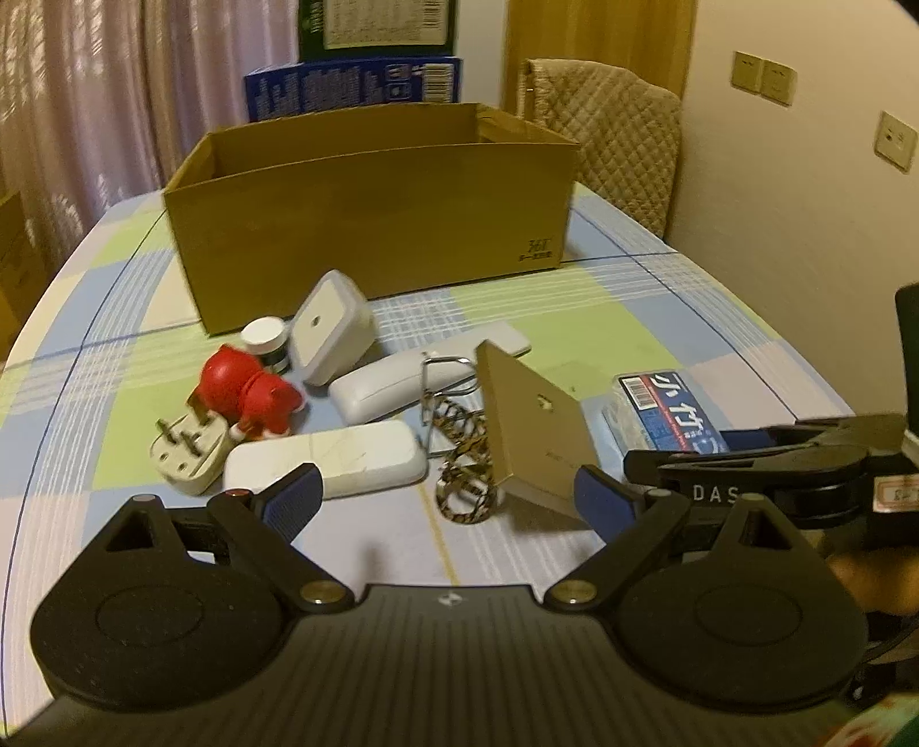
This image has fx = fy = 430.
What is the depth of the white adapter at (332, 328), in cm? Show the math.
Physical size ≈ 6.3 cm
Edge pixels: (301, 371), (360, 292)
Size in pixels = √((360 - 301)² + (371 - 292)²) = 99 px
Depth = focal length · physical size / size in pixels = 430 · 6.3 / 99 = 27.4 cm
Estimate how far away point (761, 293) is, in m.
0.768
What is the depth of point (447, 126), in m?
0.468
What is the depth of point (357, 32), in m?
0.399
